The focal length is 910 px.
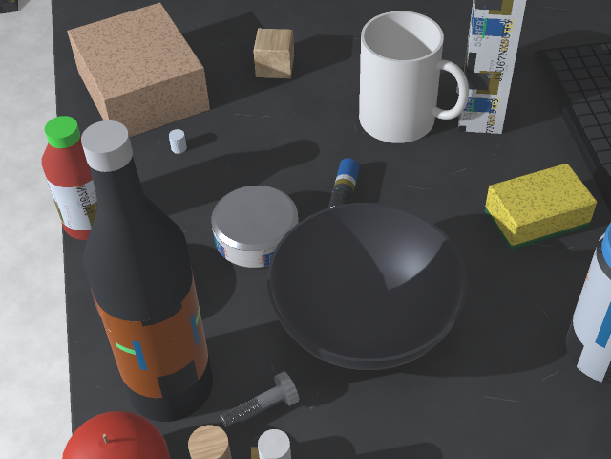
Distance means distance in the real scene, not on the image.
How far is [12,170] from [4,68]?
0.356 m

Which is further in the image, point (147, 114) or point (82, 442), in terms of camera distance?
point (147, 114)

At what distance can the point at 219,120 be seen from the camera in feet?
3.397

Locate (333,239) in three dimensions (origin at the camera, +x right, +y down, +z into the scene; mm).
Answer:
(27, 10, 873)

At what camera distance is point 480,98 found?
97.4 centimetres

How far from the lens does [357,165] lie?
96.1 cm

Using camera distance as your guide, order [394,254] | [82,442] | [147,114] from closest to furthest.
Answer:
[82,442] → [394,254] → [147,114]

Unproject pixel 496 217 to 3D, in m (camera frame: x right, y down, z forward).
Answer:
(0.191, -0.012, 0.910)

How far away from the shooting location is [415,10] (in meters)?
1.159

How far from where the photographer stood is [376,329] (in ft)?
2.756

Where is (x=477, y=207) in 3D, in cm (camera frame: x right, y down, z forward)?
(17.7, -2.2, 93.9)

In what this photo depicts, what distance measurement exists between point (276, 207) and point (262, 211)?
0.015 meters

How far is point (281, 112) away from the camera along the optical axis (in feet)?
3.419

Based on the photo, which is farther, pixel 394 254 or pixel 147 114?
pixel 147 114

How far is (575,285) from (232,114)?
1.388 ft

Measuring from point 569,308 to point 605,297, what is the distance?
132 mm

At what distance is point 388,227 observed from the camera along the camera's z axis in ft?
2.852

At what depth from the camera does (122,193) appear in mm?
606

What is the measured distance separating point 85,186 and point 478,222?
15.38 inches

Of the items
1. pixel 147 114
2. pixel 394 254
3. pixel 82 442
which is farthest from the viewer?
pixel 147 114

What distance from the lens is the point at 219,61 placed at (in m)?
1.104

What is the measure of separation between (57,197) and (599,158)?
555 mm
